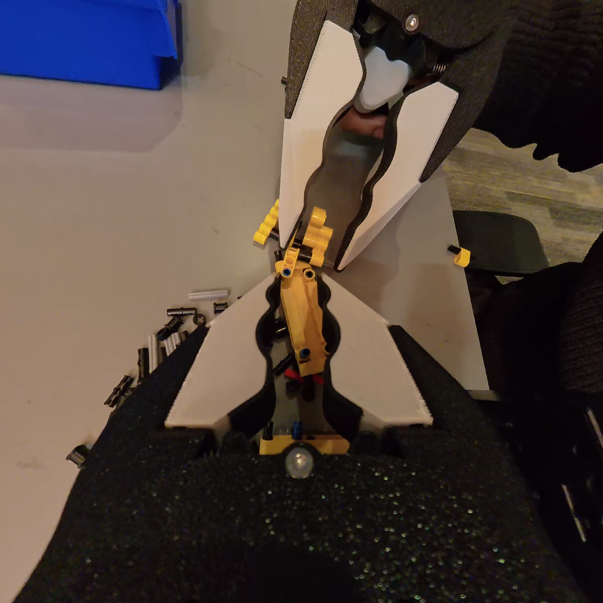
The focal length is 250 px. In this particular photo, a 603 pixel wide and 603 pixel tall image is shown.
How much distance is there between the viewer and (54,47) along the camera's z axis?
0.546ft

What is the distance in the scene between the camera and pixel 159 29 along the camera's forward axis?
164 millimetres

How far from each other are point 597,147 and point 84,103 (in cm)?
42.9

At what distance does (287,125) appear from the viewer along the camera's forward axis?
0.408 ft

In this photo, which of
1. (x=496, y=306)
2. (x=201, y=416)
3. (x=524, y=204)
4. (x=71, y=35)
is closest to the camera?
(x=201, y=416)

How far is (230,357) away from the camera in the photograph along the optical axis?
82 millimetres

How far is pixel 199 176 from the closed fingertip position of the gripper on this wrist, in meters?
0.113

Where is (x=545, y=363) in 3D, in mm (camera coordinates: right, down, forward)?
(211, 54, 218)

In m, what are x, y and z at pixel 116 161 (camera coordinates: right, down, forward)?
(-0.129, -0.097, 0.176)

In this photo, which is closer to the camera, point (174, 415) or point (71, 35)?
point (174, 415)

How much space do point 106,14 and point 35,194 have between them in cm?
11.8

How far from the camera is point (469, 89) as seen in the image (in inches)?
4.74

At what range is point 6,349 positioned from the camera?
131mm

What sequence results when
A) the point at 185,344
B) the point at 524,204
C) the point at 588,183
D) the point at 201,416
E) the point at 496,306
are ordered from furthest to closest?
1. the point at 588,183
2. the point at 524,204
3. the point at 496,306
4. the point at 185,344
5. the point at 201,416

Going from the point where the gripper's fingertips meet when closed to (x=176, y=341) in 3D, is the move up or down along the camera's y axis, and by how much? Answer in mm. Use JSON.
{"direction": "down", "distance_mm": 37}

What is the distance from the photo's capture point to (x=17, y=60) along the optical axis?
6.72 inches

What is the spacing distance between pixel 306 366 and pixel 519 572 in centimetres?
10.7

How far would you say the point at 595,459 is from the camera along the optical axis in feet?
0.212

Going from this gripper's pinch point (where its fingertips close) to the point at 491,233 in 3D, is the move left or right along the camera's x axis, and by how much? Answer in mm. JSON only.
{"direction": "right", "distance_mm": 266}

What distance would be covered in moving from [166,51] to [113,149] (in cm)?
7.7

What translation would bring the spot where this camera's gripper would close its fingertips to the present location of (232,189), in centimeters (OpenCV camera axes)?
(-5.1, -6.9, 3.5)

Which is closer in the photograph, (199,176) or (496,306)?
(199,176)

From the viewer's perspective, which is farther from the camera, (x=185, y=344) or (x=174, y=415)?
(x=185, y=344)

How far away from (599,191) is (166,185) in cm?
247.8

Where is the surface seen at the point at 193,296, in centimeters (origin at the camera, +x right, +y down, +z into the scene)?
(-6.6, -0.3, 15.4)

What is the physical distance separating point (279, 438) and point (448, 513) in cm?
10.4

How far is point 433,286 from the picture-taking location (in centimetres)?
19.7
